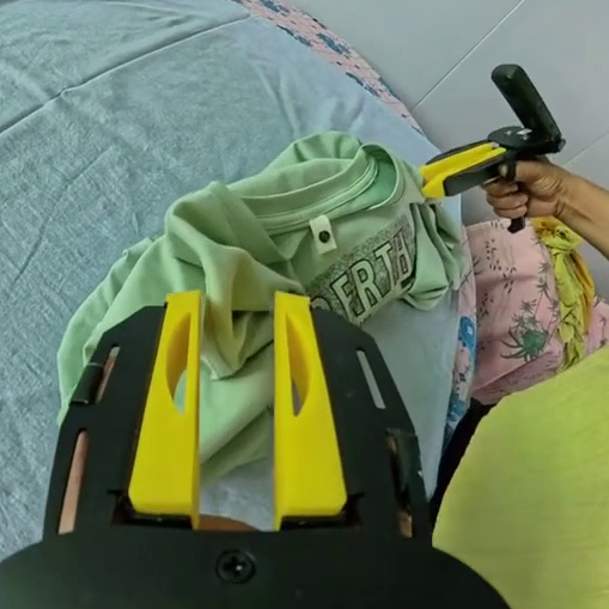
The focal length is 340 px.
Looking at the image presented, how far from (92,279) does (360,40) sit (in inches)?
56.65

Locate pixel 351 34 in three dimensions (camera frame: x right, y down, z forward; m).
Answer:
(0.247, -1.114, 1.153)

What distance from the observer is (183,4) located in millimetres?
651

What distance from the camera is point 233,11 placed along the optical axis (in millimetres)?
760

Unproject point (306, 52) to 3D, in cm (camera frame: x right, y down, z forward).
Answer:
(4.0, -75.9, 86.3)

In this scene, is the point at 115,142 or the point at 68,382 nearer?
the point at 68,382

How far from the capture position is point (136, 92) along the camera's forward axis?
473 mm

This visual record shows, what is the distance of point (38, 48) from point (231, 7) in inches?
24.53

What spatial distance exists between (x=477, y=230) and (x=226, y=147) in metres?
1.465

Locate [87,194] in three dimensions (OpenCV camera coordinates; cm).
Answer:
(-28.7, -15.1, 37.8)

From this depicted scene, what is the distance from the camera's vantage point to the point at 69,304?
1.085ft

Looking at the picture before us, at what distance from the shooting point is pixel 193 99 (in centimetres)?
53.8

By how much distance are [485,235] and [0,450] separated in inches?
73.70

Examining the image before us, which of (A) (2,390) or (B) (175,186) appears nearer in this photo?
(A) (2,390)

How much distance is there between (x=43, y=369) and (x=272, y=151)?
52.2 cm

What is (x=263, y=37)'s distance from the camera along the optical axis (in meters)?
0.772

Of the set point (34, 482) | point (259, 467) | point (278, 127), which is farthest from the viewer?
point (278, 127)

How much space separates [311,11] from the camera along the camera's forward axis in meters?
1.100

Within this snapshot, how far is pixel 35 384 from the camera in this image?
284mm

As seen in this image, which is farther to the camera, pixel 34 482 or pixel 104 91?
pixel 104 91

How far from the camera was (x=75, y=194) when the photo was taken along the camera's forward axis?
1.208 feet

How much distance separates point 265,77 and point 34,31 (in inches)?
20.62

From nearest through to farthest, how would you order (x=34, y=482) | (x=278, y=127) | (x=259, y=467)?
1. (x=34, y=482)
2. (x=259, y=467)
3. (x=278, y=127)
